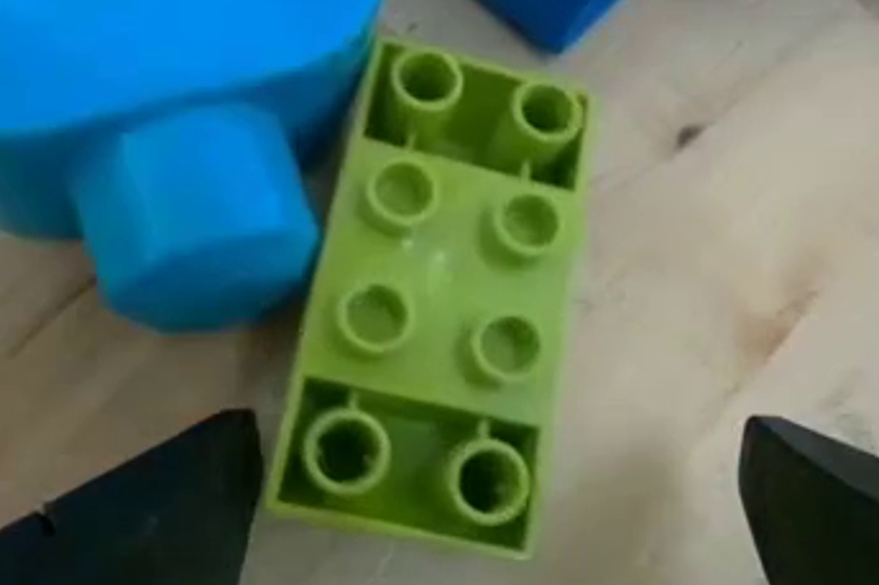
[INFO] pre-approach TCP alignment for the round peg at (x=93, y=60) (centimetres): left by 4.6, then up by 4.9
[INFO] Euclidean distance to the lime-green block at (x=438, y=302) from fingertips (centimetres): 2.3
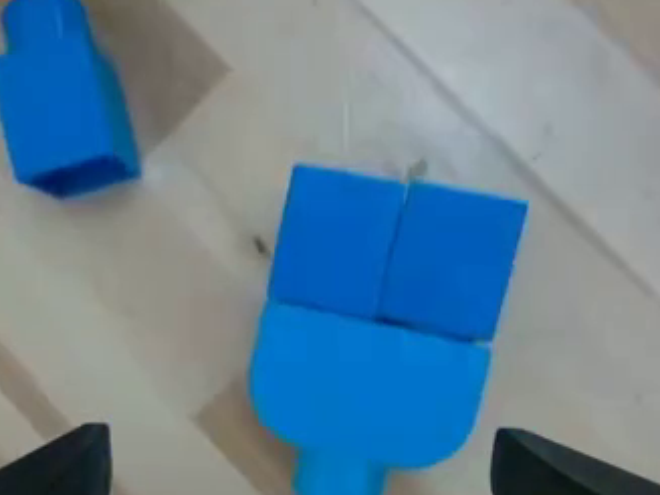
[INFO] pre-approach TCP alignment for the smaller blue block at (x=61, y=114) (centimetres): left by 6.4, then up by 5.1
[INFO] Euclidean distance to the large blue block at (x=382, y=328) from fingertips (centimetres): 7.6
